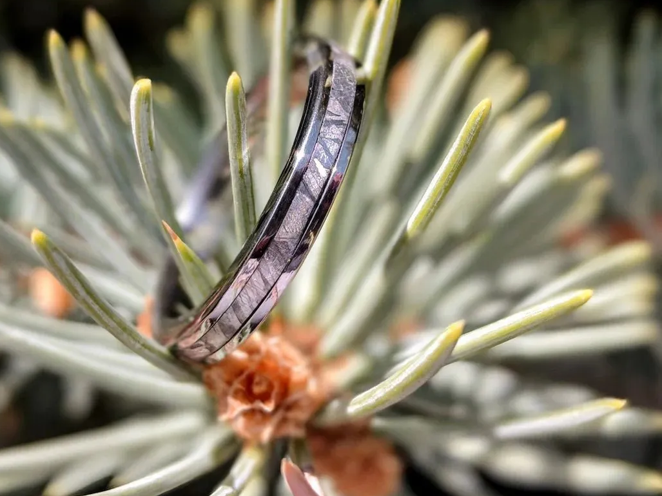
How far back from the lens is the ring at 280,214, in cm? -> 6.5 cm
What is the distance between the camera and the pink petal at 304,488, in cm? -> 6.5 cm
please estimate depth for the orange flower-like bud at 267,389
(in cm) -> 7.5 cm
